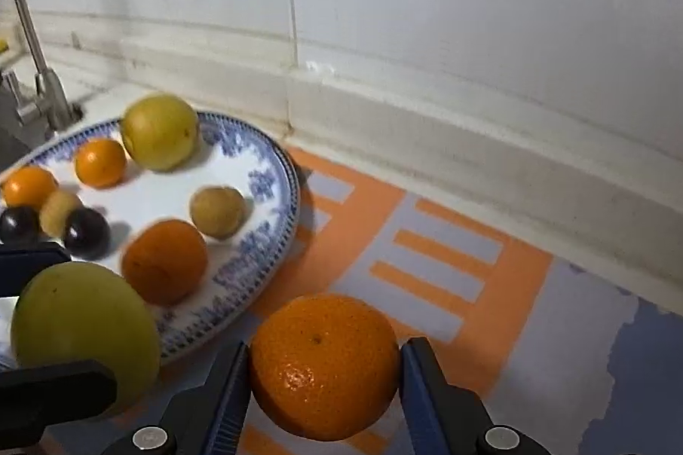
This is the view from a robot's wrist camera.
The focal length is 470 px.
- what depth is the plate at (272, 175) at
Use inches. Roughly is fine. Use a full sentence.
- The estimated depth of the plate at (272, 175) from the camera is 10 in.
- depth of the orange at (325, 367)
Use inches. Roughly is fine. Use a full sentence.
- From where the picture was taken, the orange at (325, 367) is about 4 in away.
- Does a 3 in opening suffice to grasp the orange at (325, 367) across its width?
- yes
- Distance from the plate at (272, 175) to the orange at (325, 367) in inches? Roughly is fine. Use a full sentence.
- Measured in 3D, the distance from the orange at (325, 367) to the plate at (272, 175) is 7 in.
